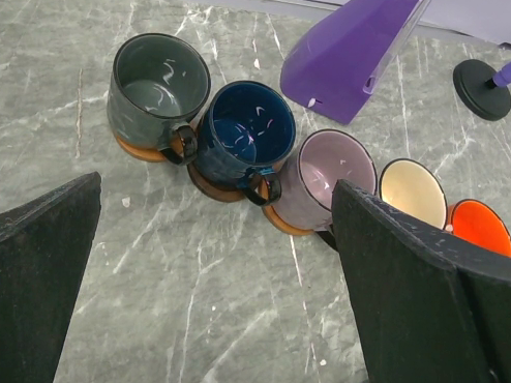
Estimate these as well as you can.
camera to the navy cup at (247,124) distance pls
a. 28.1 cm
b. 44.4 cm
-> b
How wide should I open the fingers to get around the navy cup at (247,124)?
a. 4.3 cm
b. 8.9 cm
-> b
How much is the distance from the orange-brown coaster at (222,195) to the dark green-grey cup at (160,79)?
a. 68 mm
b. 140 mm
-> b
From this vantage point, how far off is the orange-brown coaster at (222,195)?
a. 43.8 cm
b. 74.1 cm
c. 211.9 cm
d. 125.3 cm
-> a
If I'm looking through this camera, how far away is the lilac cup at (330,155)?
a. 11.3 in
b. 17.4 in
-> b
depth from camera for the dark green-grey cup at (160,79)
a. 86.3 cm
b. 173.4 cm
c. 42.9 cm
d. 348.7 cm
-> c
